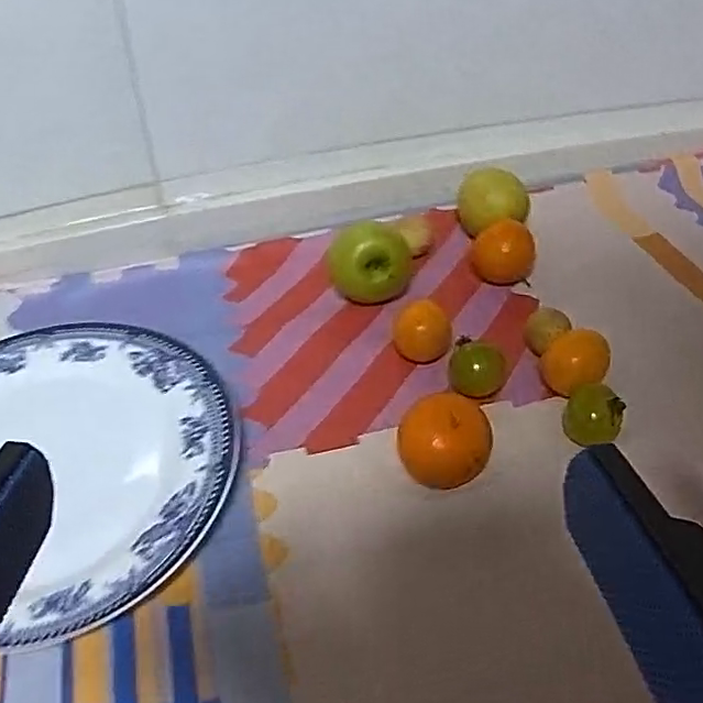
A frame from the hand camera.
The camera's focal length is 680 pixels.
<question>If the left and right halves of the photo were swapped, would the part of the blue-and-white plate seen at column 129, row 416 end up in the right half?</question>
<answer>yes</answer>
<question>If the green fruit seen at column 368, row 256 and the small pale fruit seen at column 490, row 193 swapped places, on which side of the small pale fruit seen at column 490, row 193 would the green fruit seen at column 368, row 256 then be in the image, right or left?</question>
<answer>right</answer>
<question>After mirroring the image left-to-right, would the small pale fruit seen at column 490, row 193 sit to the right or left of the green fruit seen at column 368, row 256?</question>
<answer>left</answer>
